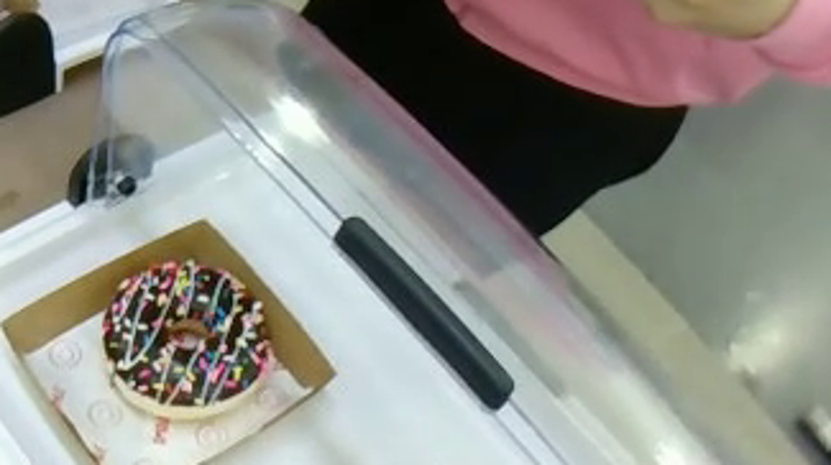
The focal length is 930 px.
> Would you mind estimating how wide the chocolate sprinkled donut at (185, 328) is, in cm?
8.8 cm.
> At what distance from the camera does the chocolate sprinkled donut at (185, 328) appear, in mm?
512 mm.
